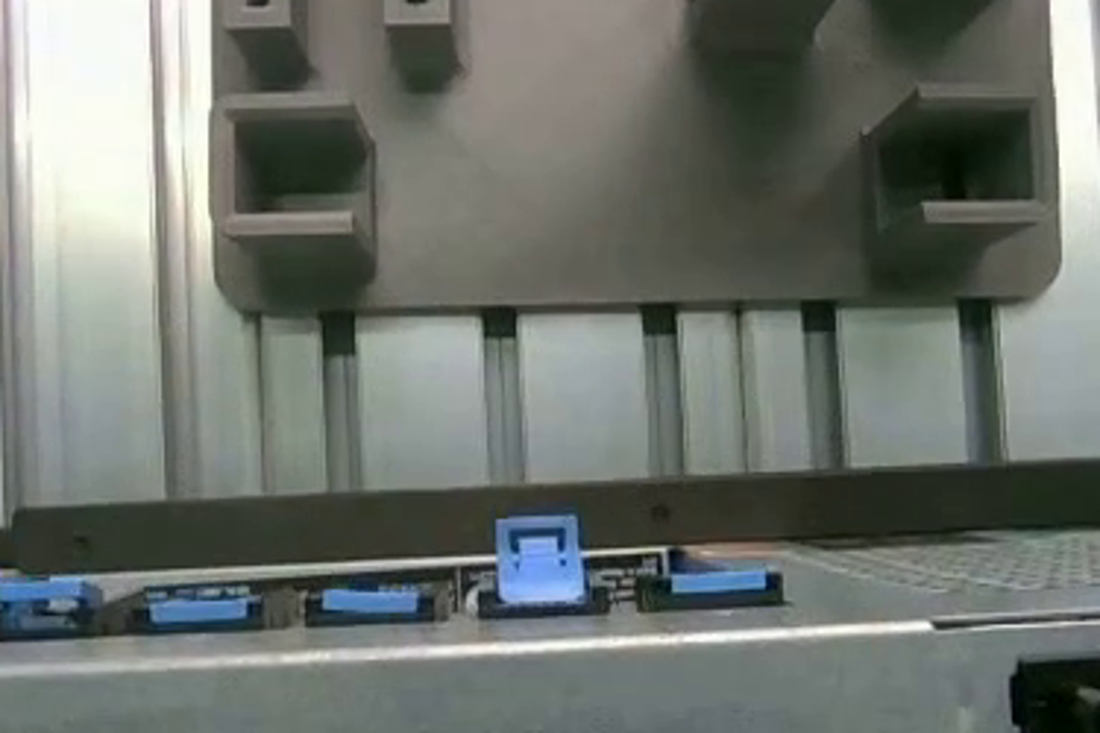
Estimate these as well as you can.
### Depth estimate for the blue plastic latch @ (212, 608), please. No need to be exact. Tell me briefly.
Somewhere near 14 centimeters.

